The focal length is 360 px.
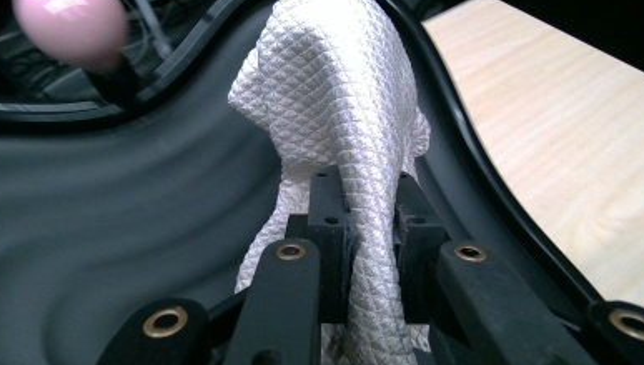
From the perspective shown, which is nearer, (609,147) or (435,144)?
(435,144)

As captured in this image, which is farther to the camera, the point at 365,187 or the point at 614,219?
the point at 614,219

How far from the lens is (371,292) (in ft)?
0.270

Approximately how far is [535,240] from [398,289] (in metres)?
0.118

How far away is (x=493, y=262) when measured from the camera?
69mm

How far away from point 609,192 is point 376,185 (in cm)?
36.8

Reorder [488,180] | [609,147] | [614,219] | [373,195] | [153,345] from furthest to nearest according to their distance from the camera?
[609,147] > [614,219] > [488,180] > [373,195] > [153,345]

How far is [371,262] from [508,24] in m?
0.553

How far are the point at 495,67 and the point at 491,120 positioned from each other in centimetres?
9.8

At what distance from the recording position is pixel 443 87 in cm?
17.9

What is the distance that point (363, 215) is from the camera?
0.089 metres

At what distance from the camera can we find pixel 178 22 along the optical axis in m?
1.725

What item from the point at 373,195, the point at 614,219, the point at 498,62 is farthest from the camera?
the point at 498,62

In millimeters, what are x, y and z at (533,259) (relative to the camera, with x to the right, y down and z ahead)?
(102, 37, 172)

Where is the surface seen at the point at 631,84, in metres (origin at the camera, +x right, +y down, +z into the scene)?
(0.370, -0.117, 0.421)

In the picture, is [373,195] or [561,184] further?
[561,184]

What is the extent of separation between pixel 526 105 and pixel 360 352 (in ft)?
1.392

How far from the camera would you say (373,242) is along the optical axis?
86 mm

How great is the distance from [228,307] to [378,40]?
3.15 inches

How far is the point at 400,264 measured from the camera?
85 mm

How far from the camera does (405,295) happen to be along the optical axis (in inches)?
3.35

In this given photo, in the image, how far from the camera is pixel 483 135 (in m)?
0.396

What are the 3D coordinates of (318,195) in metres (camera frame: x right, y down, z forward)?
(-0.001, 0.003, 0.093)
